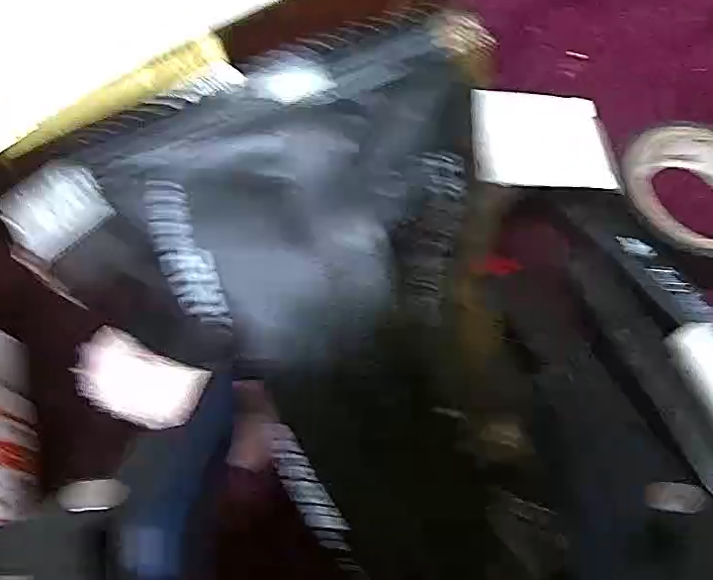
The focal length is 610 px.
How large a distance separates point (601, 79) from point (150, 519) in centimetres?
22.3

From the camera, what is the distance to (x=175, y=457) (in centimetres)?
8.6

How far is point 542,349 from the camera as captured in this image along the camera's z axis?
0.498 feet

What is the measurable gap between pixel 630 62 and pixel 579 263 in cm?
11.7

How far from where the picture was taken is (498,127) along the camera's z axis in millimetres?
165

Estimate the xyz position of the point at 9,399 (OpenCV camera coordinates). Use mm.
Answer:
(-95, 32, 145)

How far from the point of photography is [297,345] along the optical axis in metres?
0.11

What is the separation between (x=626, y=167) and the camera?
0.572ft

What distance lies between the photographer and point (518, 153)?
0.531ft

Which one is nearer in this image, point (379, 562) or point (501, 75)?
point (379, 562)

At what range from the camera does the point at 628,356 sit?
147 millimetres

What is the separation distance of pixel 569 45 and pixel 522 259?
11.4 centimetres

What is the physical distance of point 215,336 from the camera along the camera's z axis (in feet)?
0.34

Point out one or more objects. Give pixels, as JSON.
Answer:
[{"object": "beige tape ring", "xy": [698, 189]}, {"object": "black pouch", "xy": [293, 229]}]

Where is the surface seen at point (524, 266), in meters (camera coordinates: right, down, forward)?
(0.050, -0.006, 0.177)

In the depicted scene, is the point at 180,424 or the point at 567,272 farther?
the point at 567,272

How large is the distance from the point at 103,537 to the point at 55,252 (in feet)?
0.40

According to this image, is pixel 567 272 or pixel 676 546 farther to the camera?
pixel 567 272
